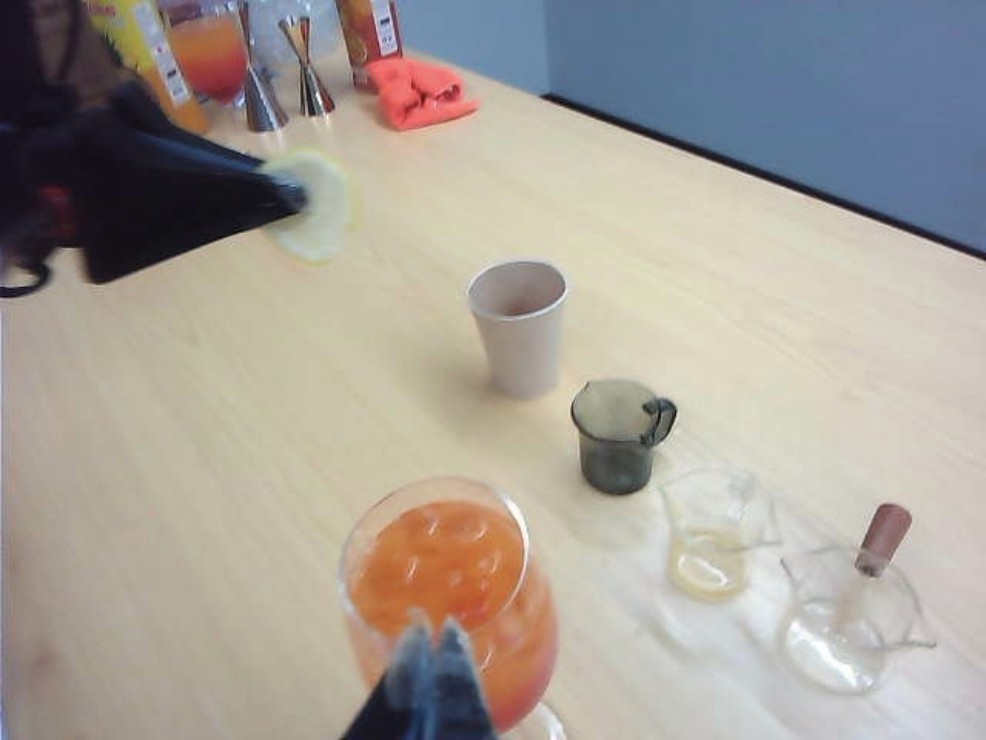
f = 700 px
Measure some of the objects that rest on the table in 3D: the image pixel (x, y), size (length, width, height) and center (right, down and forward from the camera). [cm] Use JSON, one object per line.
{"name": "gray measuring cup", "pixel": [620, 423], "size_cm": [6.2, 6.1, 6.3], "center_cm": [8.8, 4.8, 48.2]}

